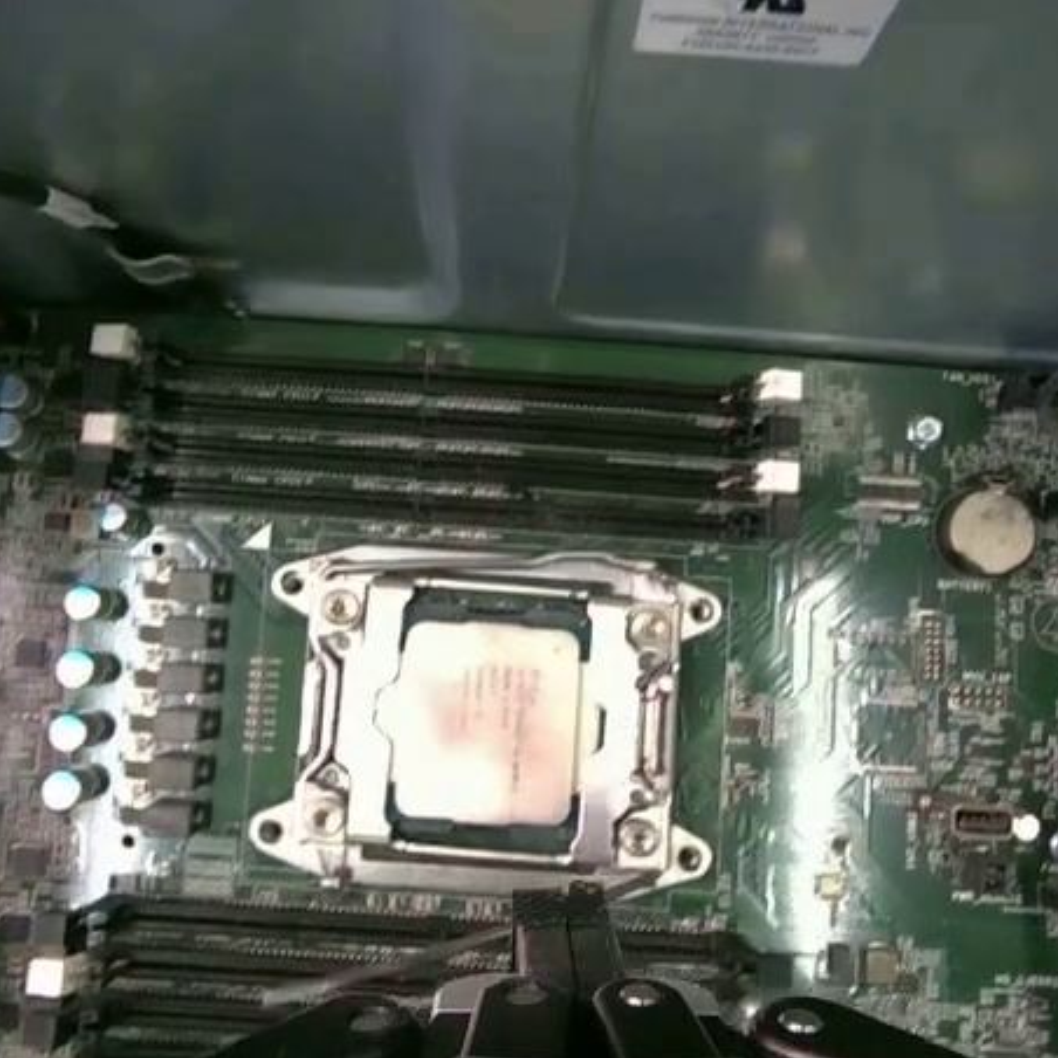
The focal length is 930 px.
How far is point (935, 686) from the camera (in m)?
0.214
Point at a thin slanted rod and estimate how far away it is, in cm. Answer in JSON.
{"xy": [431, 956], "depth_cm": 20.0}
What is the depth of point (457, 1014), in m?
0.111
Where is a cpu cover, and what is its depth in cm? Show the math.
Location: (354, 701)
Edge pixels: (303, 713), (675, 731)
Size in pixels = √((675 - 303)² + (731 - 713)²) = 372 px
Actual size ≈ 8.3 cm
Distance from the camera = focal length · actual size / size in pixels = 930 · 8.3 / 372 = 20.8 cm
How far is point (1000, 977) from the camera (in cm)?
20.8
